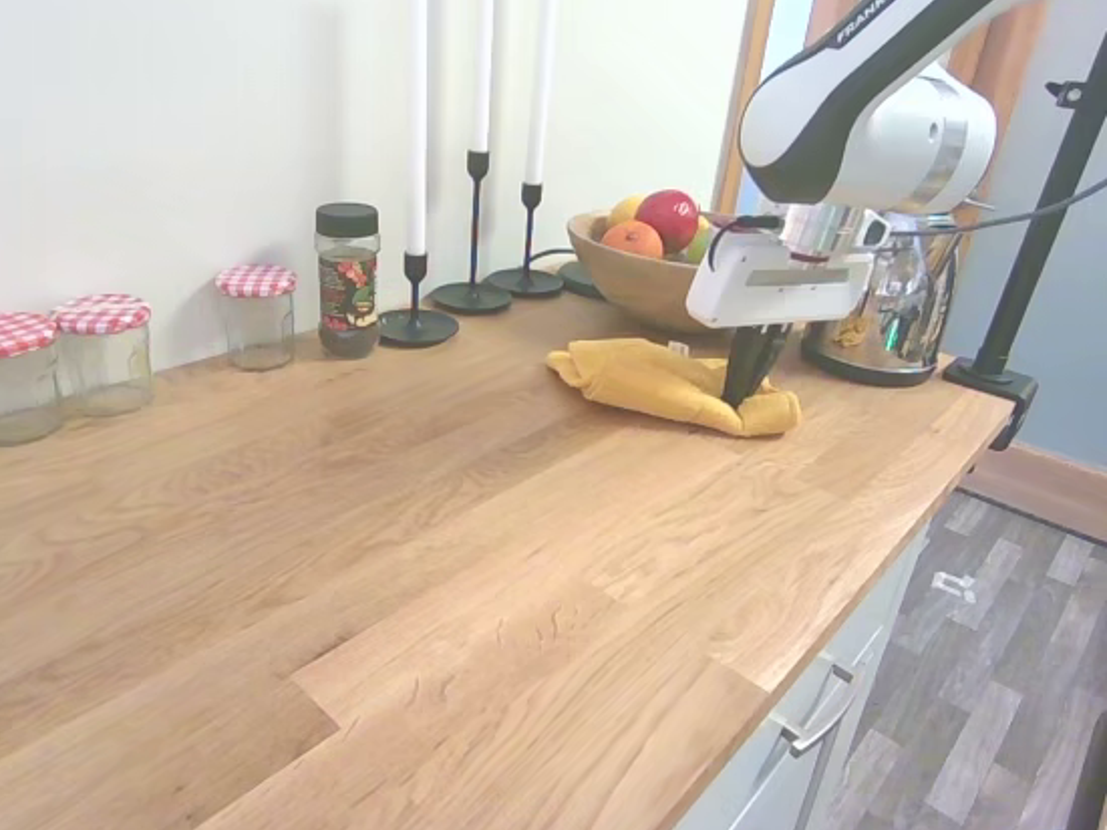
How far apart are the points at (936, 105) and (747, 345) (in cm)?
25.9
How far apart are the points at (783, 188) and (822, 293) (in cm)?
21.6
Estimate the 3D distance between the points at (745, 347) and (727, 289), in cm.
9.9
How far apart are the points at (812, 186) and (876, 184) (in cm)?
4.7
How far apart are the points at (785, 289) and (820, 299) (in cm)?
5.5
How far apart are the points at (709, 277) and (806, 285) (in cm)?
11.1
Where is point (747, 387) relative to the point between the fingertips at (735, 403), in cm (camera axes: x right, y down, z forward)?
0.3, -1.6, -2.4
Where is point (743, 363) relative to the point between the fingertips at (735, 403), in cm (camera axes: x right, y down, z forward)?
-0.4, -3.9, -3.4
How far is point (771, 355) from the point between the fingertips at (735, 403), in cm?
6.1
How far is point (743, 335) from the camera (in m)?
0.735
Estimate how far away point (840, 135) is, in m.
0.512
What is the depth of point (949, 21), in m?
0.439
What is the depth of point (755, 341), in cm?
72.5
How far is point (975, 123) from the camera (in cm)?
53.9
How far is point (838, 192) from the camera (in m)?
0.550
